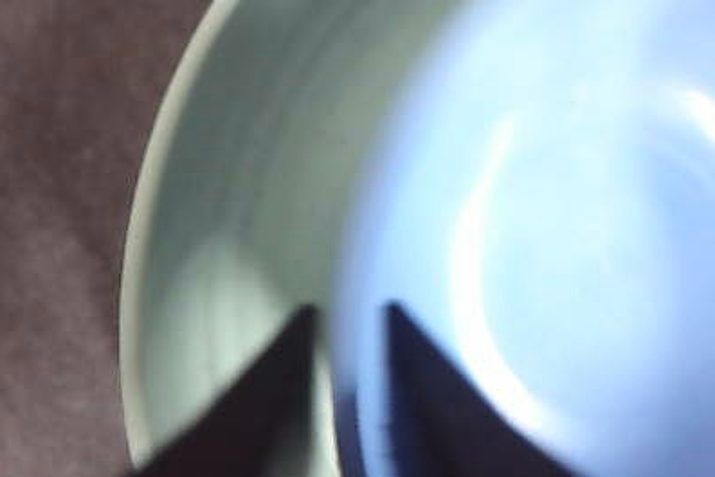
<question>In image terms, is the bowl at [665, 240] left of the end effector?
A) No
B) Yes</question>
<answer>A)</answer>
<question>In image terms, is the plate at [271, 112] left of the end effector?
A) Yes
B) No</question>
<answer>A)</answer>
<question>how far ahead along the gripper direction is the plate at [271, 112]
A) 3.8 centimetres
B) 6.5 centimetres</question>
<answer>A)</answer>
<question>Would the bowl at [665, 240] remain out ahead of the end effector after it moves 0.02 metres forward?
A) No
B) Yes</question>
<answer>B)</answer>
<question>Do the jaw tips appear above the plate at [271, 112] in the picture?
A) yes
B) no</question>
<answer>B)</answer>
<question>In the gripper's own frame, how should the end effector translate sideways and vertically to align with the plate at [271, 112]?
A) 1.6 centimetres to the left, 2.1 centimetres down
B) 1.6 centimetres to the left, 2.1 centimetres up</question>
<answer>B)</answer>
